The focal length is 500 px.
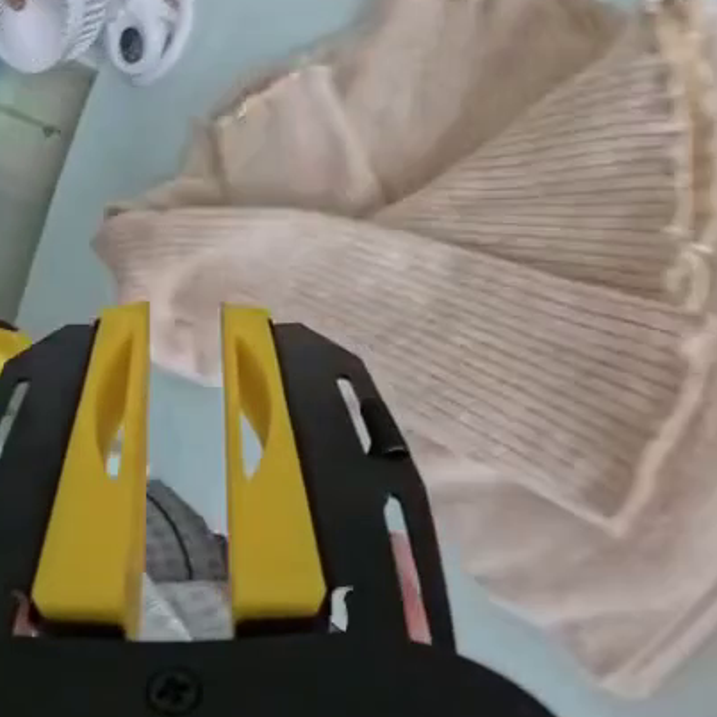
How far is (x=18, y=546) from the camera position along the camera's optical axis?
0.182ft

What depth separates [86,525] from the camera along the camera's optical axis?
0.203 ft

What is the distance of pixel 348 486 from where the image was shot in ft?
0.262

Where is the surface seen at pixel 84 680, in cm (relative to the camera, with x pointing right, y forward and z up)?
(-2.6, 4.2, -3.6)

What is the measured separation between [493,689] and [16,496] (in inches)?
2.76

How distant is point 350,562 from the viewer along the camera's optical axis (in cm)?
7.0

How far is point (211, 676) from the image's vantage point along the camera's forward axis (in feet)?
0.157

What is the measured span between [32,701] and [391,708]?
0.127 feet

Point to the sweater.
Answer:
(568,270)

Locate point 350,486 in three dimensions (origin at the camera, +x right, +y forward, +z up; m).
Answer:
(-0.001, 0.080, -0.020)

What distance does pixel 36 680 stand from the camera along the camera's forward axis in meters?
0.040

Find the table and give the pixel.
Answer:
(282, 11)

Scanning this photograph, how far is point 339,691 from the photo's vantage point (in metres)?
0.051

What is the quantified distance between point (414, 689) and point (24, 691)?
0.043 meters

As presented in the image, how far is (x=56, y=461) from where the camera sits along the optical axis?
6.8 cm
